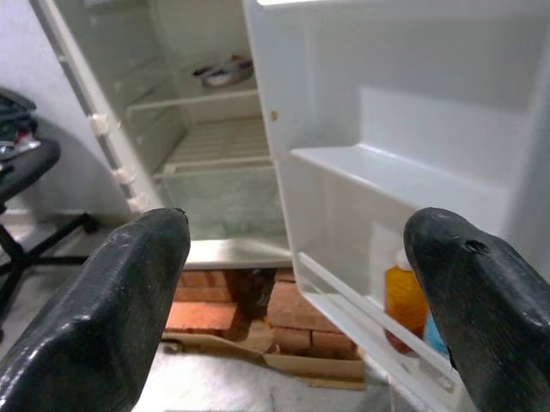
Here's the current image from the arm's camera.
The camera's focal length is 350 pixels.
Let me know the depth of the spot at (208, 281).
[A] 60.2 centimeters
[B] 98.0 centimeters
B
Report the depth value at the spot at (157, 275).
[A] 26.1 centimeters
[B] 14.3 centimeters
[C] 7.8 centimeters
C
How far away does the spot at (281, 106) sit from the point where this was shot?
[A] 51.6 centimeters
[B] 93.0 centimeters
A
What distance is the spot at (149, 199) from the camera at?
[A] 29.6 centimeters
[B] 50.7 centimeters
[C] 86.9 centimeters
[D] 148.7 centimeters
C
